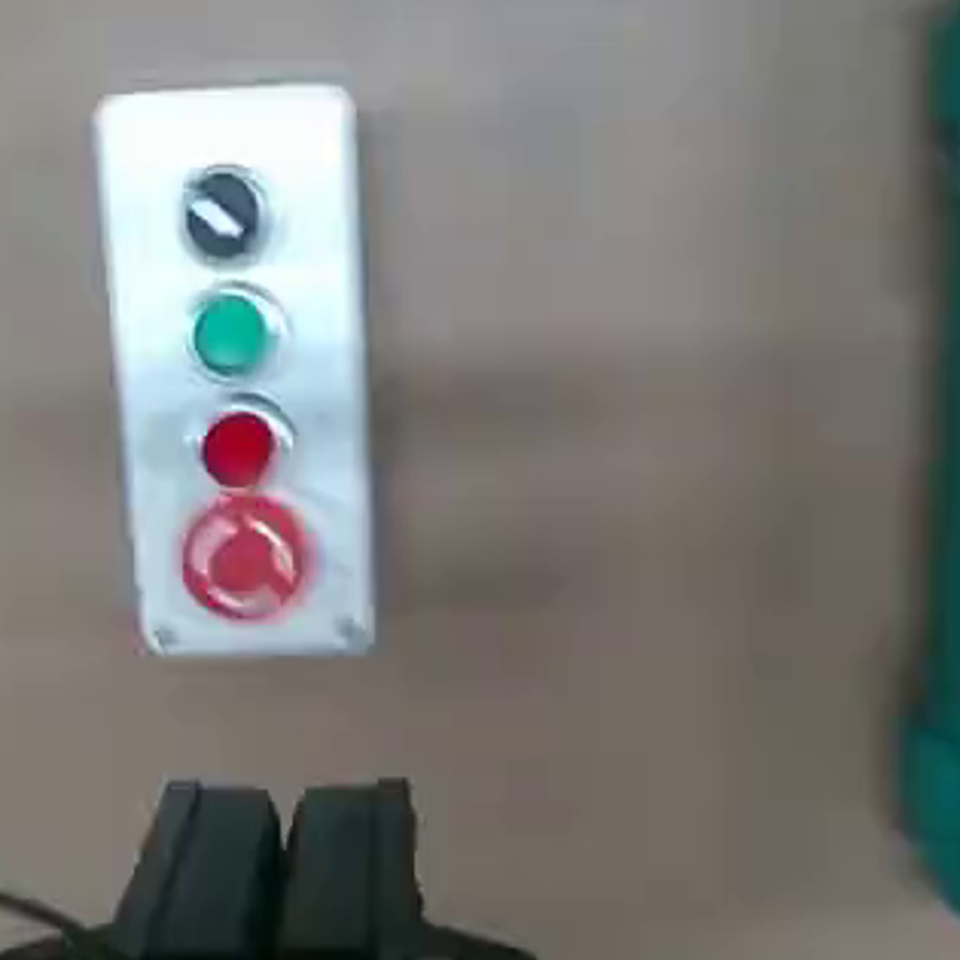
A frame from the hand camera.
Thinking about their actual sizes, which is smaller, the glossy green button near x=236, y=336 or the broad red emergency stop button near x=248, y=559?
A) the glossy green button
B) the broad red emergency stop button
A
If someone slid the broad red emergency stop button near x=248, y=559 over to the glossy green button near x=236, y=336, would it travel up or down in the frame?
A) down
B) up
B
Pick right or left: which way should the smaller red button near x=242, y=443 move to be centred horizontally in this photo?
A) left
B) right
B
